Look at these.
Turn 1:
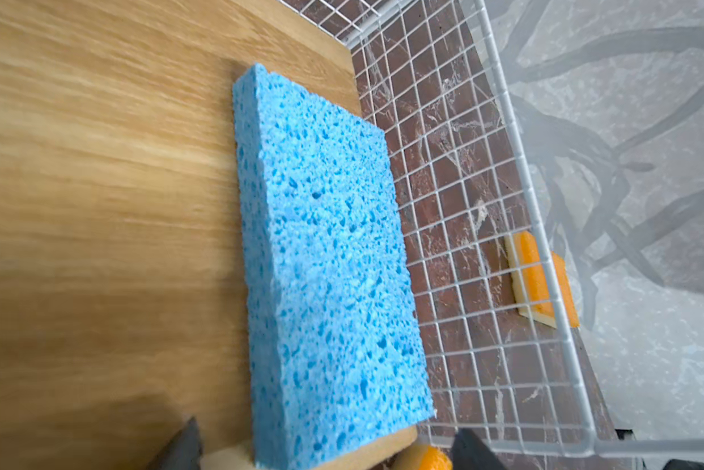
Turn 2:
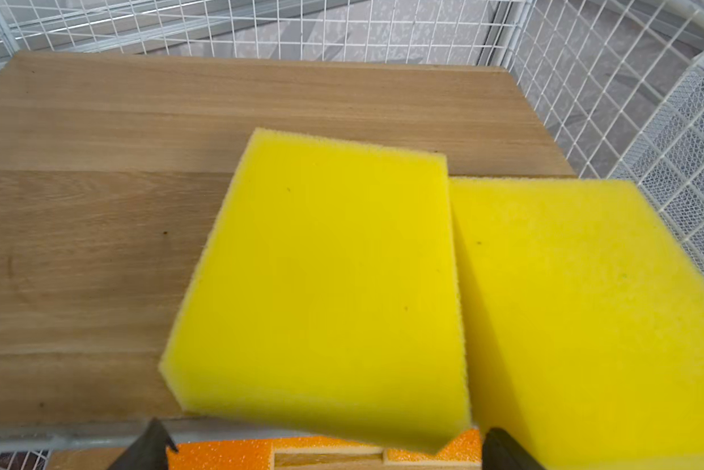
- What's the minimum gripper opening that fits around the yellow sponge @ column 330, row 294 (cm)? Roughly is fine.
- 7 centimetres
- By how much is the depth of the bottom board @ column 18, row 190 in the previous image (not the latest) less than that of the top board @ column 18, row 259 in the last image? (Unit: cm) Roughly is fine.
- 5 centimetres
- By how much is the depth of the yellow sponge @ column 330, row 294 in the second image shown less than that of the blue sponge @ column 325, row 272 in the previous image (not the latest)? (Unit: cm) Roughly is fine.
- 3 centimetres
